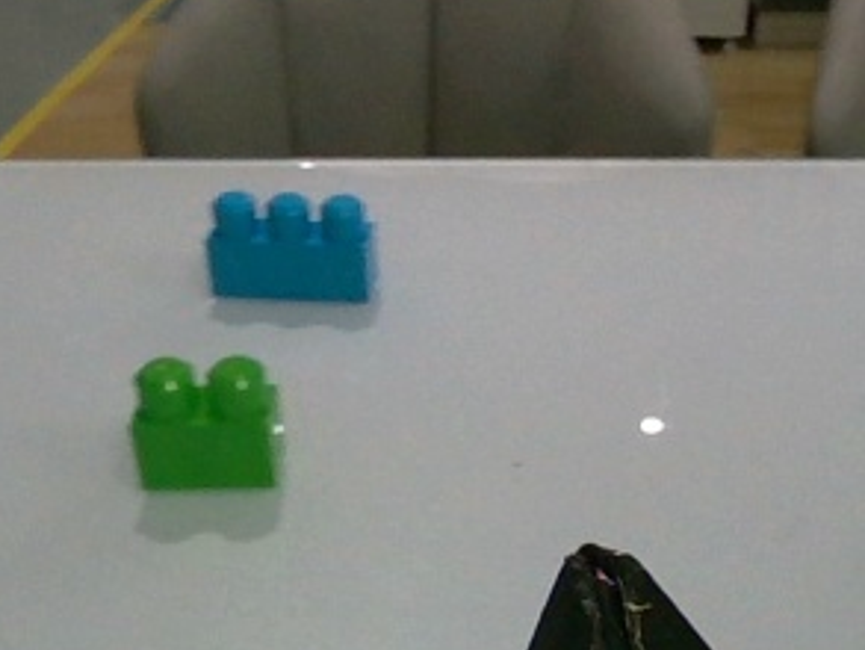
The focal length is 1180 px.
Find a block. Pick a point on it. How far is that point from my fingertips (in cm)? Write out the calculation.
Where the fingertips would meet: pixel (567, 553), depth ≈ 10.2 cm
Block: pixel (281, 255), depth ≈ 68.0 cm
Ahead = object depth − fingertip depth = 68.0 − 10.2 = 57.8 cm
Right of the fingertips ≈ -11.4 cm
Down from the fingertips ≈ -4.9 cm
Straight-line distance = √(ahead² + right² + down²) = √(57.8² + (-11.4)² + (-4.9)²) = 59.1 cm
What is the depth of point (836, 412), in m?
0.602
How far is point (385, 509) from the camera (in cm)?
53.4
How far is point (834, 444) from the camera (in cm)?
57.6
